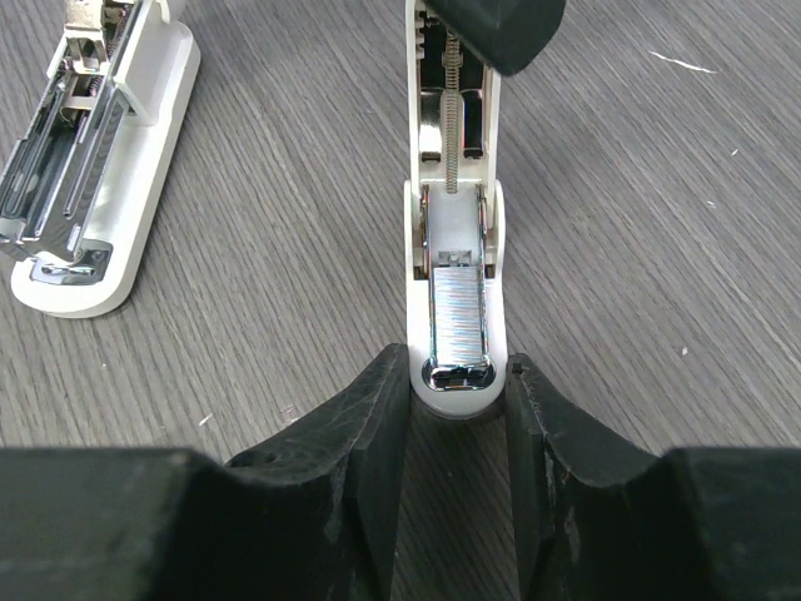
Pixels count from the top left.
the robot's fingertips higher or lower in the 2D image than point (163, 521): higher
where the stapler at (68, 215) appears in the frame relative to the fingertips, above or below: above
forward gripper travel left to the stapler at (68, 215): 0.021 meters
